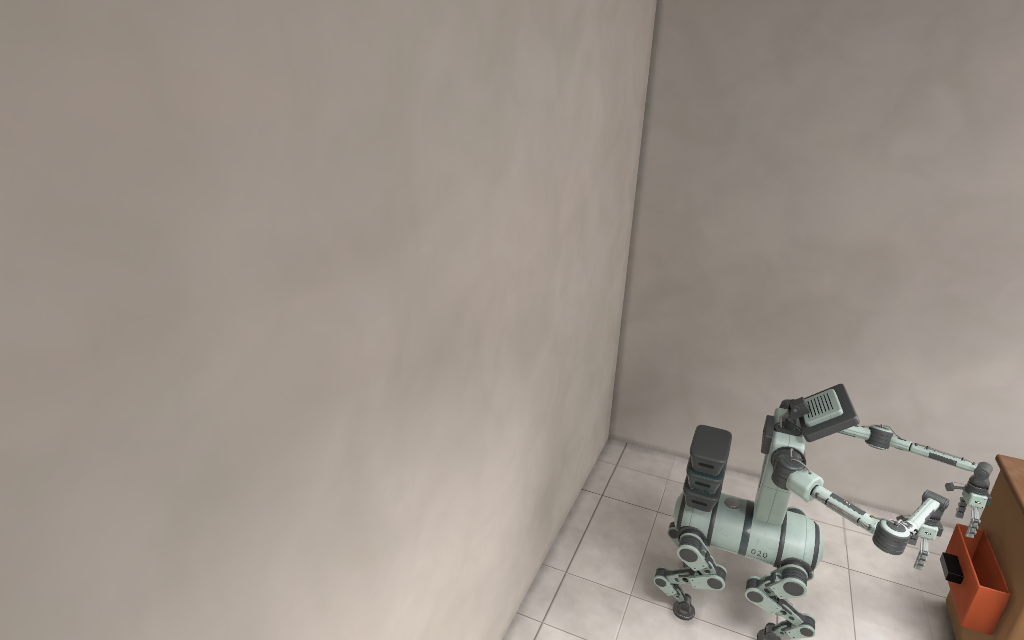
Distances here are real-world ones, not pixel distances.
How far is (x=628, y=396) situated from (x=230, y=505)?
9.640 ft

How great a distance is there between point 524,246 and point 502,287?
0.587ft

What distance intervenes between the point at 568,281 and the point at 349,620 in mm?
1445

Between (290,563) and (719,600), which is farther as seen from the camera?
(719,600)

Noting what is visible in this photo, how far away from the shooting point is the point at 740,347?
3.26 metres

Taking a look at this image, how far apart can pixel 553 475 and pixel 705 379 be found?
1.19 m

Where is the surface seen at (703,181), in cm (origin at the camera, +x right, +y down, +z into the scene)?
(96.3, -69.6, 304.3)

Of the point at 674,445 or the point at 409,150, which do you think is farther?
the point at 674,445

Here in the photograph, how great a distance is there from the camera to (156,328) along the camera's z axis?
76.1 centimetres

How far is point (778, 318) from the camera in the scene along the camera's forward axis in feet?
10.26

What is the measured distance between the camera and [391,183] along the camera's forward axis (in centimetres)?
116.6

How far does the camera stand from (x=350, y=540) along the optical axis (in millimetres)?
1268

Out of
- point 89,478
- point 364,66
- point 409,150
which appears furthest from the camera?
point 409,150

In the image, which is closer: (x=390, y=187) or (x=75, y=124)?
(x=75, y=124)

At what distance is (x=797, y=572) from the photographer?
226.4 centimetres

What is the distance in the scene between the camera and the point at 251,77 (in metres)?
0.82

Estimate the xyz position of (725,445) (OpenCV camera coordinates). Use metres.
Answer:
(0.846, 0.498, 2.400)

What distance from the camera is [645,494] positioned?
330.8 cm

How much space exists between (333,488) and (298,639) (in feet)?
0.96

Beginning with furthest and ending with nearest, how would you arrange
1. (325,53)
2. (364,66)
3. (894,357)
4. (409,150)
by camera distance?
1. (894,357)
2. (409,150)
3. (364,66)
4. (325,53)

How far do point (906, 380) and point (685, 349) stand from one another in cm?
106.2

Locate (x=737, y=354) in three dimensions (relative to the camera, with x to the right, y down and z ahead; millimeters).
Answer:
(1222, 187, 3279)

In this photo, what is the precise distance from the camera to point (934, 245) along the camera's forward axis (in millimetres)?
2738
